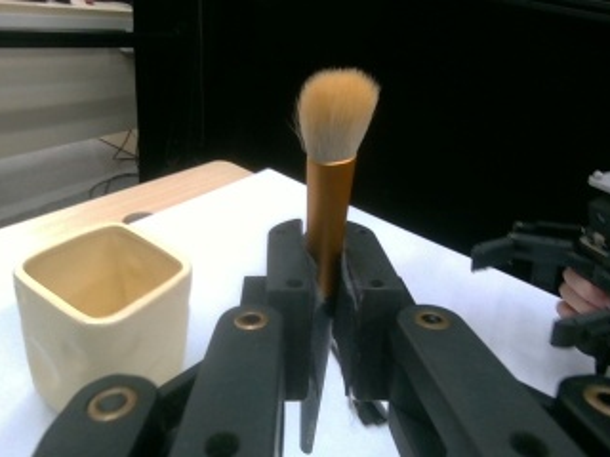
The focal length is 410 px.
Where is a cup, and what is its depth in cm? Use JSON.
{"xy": [101, 286], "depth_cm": 30.3}
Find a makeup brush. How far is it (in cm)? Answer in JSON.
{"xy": [338, 98], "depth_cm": 7.2}
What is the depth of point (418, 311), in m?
0.074
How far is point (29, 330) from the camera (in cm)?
24.2
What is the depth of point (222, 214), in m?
0.546
